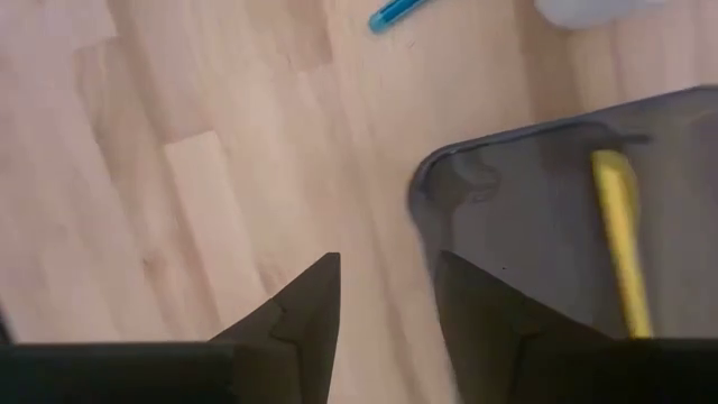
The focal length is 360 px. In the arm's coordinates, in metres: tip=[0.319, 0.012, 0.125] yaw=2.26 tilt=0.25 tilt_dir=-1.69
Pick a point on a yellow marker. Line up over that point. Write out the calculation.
Yellow marker: at (614, 175)
Where the gripper would land: (407, 195)
Error right in the picture ≈ 0.118 m
Error up in the picture ≈ 0.016 m
Picture right, in the arm's axes = (cos(yaw), sin(yaw)) = (cos(2.26), sin(2.26)) = (-0.636, 0.772)
Picture up, in the arm's axes = (-sin(yaw), cos(yaw)) = (-0.772, -0.636)
Move = error right × picture right + error up × picture up = 0.118 × (-0.636, 0.772) + 0.016 × (-0.772, -0.636) = (-0.087, 0.081) m
Target = tip + move = (0.319, 0.012) + (-0.087, 0.081) = (0.232, 0.093) m
Length of the move = √((-0.087)² + 0.081²) = 0.119 m
Lined up already (within 0.02 m)? 0.119 ≥ 0.02, so no
